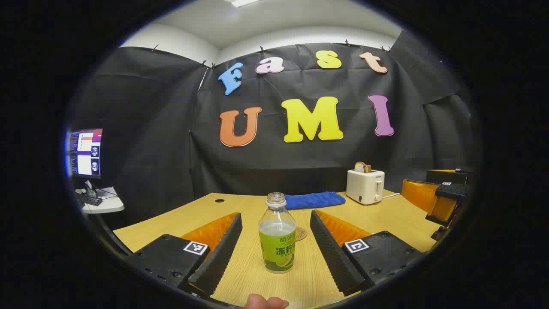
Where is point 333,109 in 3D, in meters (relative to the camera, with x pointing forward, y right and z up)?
(0.674, 0.328, 0.306)

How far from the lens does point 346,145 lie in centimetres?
65.2

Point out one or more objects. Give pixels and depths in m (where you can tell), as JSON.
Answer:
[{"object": "table", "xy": [180, 218], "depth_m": 0.375}, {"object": "lit monitor", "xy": [86, 152]}, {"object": "clear water bottle", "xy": [277, 234]}, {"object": "folded blue cloth", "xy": [315, 199], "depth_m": 0.554}, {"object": "round woven coaster", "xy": [301, 234], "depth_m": 0.321}, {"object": "white toaster", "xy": [366, 186], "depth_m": 0.451}]

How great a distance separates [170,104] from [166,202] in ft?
2.42

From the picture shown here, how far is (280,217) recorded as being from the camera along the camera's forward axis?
16.7cm

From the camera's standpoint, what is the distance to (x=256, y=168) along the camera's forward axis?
0.72 m

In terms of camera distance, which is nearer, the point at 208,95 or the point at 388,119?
the point at 388,119

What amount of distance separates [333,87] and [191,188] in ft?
3.85

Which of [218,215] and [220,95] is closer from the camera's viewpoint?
[218,215]

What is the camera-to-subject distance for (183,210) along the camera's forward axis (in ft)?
1.50

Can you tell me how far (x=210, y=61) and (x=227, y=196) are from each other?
4.895 ft

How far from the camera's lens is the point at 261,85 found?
0.81 m

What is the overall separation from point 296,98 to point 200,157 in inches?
29.25

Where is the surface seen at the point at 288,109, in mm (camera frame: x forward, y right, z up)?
(723, 74, 310)

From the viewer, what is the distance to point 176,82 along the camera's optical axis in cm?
70.4

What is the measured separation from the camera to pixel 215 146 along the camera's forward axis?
79.4 centimetres

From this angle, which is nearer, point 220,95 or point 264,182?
point 264,182

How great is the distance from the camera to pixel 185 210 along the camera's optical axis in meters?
0.46
